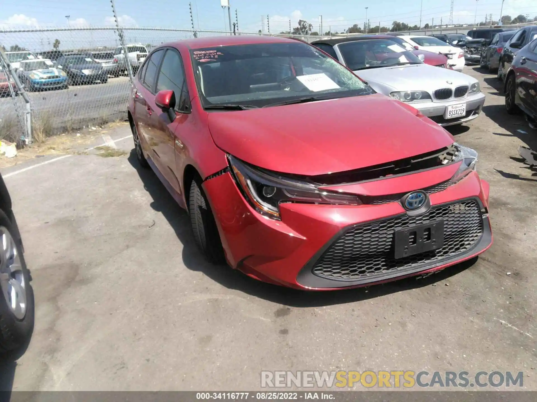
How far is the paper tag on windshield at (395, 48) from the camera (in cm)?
739.1
